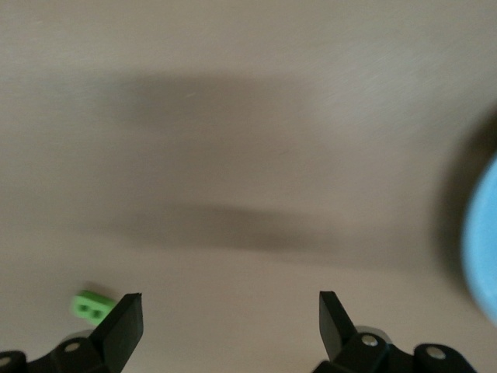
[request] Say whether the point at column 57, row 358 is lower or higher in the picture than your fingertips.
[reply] The point at column 57, row 358 is lower in the picture.
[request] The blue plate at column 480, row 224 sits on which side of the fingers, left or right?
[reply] Right, I think.
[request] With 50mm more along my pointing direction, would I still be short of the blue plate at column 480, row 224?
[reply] no
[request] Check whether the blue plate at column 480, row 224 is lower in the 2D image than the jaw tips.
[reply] No.
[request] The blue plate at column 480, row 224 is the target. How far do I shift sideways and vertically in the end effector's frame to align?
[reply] Move the gripper 159mm right and 32mm up.
